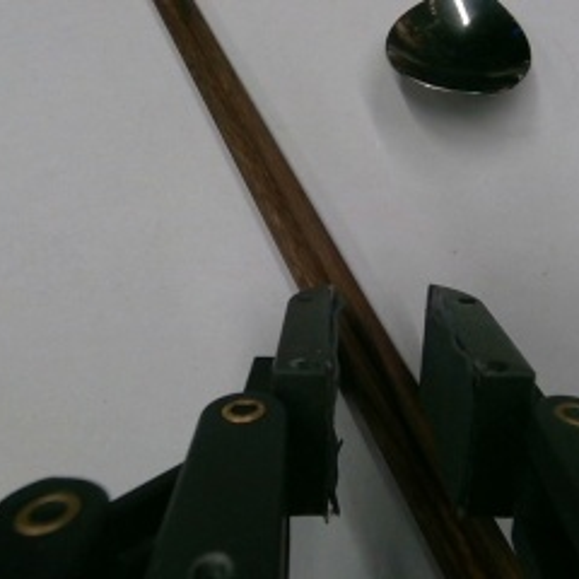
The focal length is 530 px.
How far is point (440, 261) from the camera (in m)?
0.119
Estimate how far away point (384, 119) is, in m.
0.133
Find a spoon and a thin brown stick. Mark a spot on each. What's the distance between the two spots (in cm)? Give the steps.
Spoon: at (457, 47), depth ~ 12.5 cm
Thin brown stick: at (469, 546), depth ~ 8.3 cm
Difference in the image plane ~ 9.9 cm
Depth difference = 12.5 - 8.3 = 4.2 cm
Distance = sqrt(difference in the image plane**2 + depth difference**2) = sqrt(9.9**2 + 4.2**2) = 10.8 cm
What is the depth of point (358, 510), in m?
0.100
